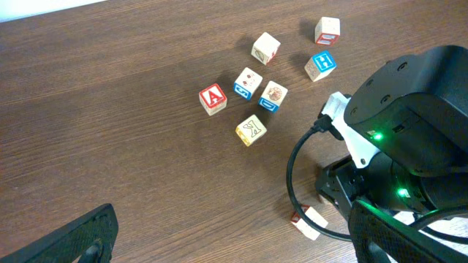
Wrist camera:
how far is the bird cube near (x=267, y=44) off the gripper centerline, left or right? Tell me briefly.
Around 0.050 m to the right.
To get my fingers lined up with the pale block near (x=251, y=130), which way and how far do I move sideways? Tell me briefly.
0.023 m to the right, more or less.
Along the approach vector, what's the offset from the TCP to the bird cube near (x=267, y=44)? Answer in a sentence.
The bird cube near (x=267, y=44) is 0.320 m ahead.
How far past the fingertips, in the pointing direction, is the pale block near (x=251, y=130)? Tell me briefly.
Something like 0.226 m.
